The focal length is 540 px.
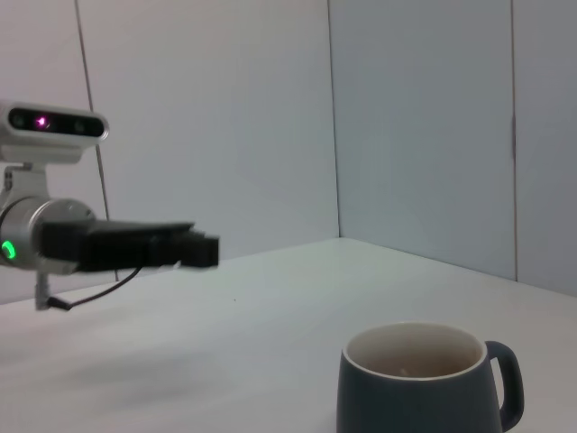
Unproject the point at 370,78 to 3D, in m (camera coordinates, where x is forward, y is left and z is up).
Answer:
(0.860, -0.119, 0.219)

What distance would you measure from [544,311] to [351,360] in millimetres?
357

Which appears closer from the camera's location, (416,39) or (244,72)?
(416,39)

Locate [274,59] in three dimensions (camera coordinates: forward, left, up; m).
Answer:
(0.891, 0.032, 0.257)

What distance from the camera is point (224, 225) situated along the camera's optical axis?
896 millimetres

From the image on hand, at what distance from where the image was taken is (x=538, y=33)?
0.590 meters

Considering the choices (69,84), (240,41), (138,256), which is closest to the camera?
(138,256)

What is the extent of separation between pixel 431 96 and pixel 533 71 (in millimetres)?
162

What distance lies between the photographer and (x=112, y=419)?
0.425 m

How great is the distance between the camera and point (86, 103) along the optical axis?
765mm

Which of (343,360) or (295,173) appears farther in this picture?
(295,173)

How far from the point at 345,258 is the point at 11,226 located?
53.2cm

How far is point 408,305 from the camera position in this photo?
624mm

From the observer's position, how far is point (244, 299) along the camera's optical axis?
691 millimetres

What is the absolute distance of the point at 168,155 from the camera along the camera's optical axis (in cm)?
83.1

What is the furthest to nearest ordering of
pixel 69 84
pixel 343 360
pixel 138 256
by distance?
pixel 69 84 → pixel 138 256 → pixel 343 360

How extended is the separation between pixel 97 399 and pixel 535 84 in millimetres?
541

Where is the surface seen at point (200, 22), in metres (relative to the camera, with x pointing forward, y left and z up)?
(0.823, 0.140, 0.293)

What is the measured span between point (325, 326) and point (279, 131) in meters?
0.429

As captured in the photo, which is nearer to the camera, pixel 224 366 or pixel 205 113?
pixel 224 366

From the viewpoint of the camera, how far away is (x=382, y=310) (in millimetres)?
614

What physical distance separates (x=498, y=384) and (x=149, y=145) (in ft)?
1.923

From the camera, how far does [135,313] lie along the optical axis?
0.667 m
